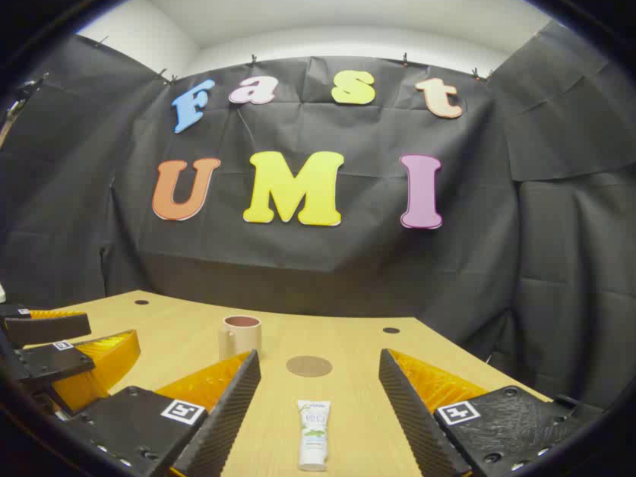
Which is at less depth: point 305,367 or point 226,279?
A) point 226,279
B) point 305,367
B
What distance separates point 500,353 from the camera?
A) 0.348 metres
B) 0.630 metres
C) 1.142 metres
B
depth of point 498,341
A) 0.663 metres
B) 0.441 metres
A
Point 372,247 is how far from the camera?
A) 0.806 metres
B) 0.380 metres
A
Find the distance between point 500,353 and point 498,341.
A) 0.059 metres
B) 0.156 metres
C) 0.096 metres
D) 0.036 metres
A
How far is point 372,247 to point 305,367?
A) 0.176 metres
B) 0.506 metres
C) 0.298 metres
B
